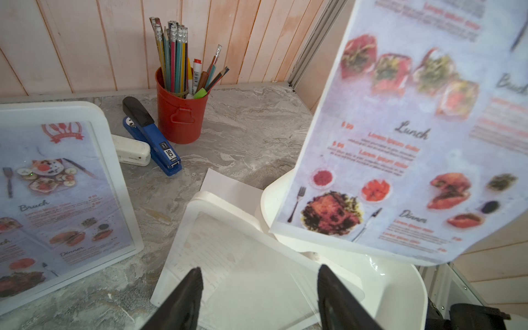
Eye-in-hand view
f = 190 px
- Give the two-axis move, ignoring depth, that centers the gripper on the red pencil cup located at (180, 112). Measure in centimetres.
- 14.1 centimetres to the left, 2.2 centimetres up
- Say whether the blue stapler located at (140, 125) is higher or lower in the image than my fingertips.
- higher
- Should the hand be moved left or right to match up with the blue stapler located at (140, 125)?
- left
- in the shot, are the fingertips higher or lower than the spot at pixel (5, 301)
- higher
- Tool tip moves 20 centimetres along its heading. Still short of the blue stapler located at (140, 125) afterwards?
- yes
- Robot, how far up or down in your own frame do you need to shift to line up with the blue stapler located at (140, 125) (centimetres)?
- 0.4 centimetres up
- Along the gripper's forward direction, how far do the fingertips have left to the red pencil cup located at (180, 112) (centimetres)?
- 27.6 centimetres
